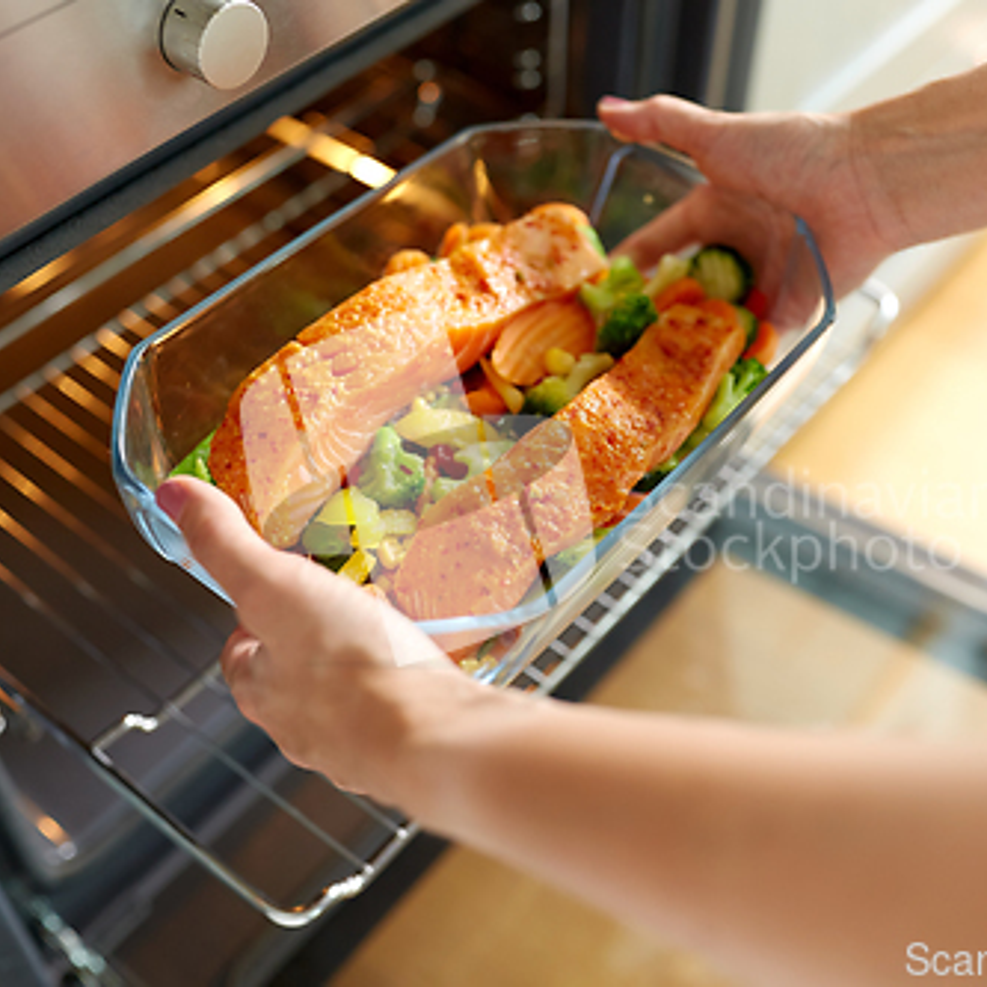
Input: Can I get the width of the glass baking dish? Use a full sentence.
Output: The true width of the glass baking dish is 217 mm.
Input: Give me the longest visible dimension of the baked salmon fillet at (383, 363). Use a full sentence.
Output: Tip to tip, the baked salmon fillet at (383, 363) measures about 178 mm.
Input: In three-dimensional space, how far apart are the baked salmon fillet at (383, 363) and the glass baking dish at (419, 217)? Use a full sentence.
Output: The vector from the baked salmon fillet at (383, 363) to the glass baking dish at (419, 217) has a length of 108 mm.
